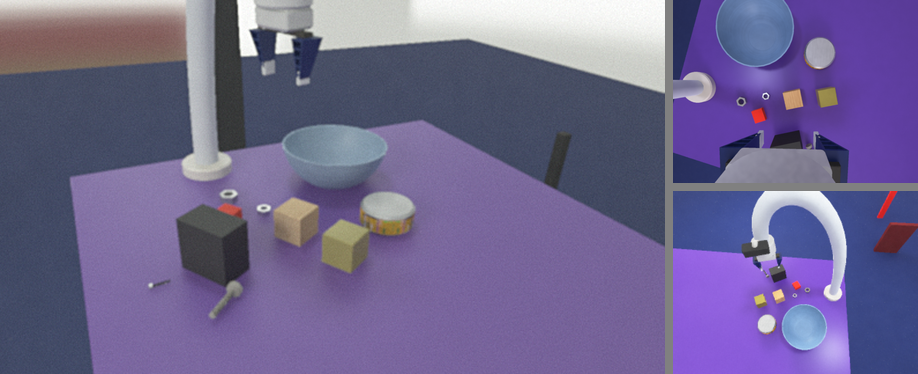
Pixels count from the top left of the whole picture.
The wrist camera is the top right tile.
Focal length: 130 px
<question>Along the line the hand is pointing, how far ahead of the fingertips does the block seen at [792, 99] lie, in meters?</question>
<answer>About 0.194 meters, forward only.</answer>
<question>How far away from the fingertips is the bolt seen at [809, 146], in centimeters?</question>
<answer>Something like 26.1 centimeters.</answer>
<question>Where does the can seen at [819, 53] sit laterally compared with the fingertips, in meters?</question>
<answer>0.069 meters to the right, roughly.</answer>
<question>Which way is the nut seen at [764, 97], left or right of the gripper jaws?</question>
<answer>That's left.</answer>
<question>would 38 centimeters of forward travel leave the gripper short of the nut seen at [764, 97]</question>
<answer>no</answer>
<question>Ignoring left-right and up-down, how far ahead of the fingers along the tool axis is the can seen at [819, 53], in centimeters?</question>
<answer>20.8 centimeters.</answer>
